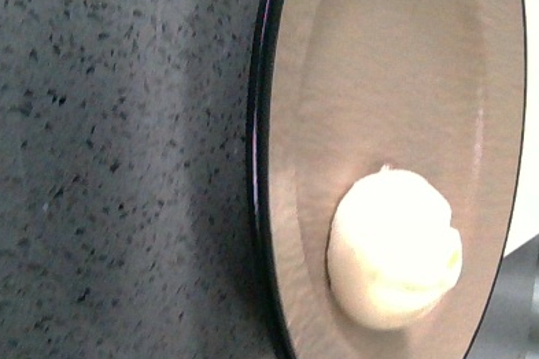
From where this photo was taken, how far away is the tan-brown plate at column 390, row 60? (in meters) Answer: 0.214 meters from the camera.
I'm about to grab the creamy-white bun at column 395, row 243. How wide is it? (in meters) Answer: 0.053 meters
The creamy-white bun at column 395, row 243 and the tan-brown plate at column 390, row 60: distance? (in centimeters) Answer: Best guess: 8.1 centimeters.
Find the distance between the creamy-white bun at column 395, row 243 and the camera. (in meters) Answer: Estimated at 0.179 meters.
